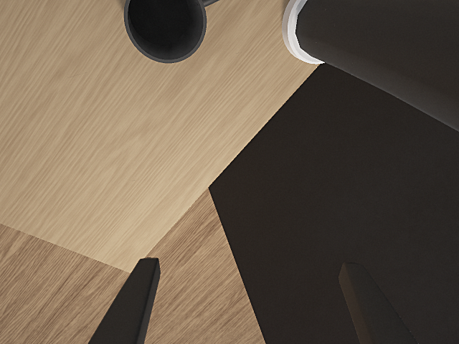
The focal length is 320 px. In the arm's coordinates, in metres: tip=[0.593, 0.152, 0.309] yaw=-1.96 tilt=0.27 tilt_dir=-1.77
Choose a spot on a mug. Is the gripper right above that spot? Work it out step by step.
Mug: at (166, 27)
Where the gripper would land: (173, 81)
Offset right in the image ≈ -0.003 m
Offset up in the image ≈ 0.059 m
Image right, in the arm's axes = (cos(yaw), sin(yaw)) = (cos(-1.96), sin(-1.96)) = (-0.379, -0.925)
Image up, in the arm's axes = (-sin(yaw), cos(yaw)) = (0.925, -0.379)
Move = offset right × image right + offset up × image up = -0.003 × (-0.379, -0.925) + 0.059 × (0.925, -0.379) = (0.056, -0.020) m
Target = tip + move = (0.593, 0.152) + (0.056, -0.020) = (0.649, 0.132) m
Length of the move = √(0.056² + (-0.020)²) = 0.059 m
Lined up (within 0.02 m)? 0.059 ≥ 0.02, so no
